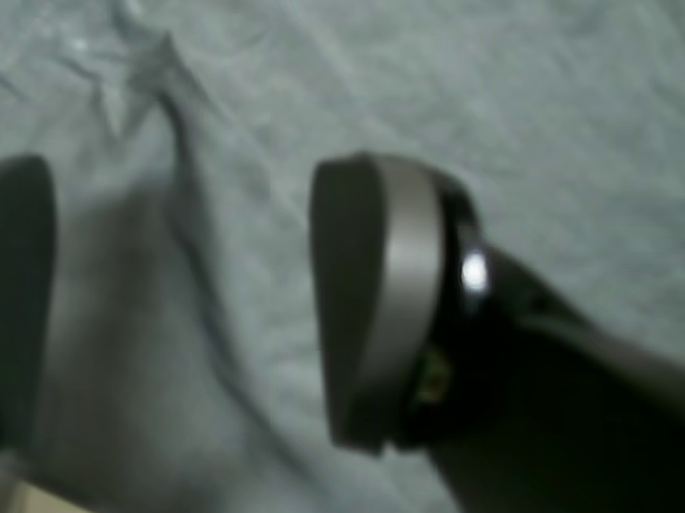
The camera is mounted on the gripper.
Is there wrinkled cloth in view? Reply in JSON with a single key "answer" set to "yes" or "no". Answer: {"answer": "yes"}
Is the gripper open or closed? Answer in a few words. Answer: It is open.
From this vantage point, how far off is the spot at (x=397, y=30)? Answer: 241 millimeters, roughly.
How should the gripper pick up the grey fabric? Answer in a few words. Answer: Pinch a raised fold gently.
